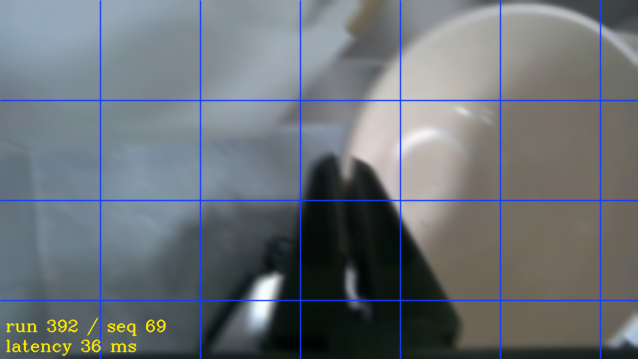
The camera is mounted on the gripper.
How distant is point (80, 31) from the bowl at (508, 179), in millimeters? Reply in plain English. I'd say 292mm.
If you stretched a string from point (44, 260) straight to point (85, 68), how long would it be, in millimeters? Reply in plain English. Just about 495mm.
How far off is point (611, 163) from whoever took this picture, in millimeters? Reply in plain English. It's 142mm away.
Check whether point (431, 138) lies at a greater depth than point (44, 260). no
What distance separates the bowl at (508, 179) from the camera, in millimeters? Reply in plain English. It's 165mm away.
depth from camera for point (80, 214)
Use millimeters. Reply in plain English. 614mm, roughly.
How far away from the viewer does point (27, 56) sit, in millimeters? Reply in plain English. The camera is 243mm from point (27, 56).
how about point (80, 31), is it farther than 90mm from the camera yes
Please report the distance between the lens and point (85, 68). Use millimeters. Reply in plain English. About 277mm.
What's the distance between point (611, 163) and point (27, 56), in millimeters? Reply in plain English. About 375mm, straight-line.
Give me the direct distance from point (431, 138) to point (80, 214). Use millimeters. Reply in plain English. Somewhere around 687mm.
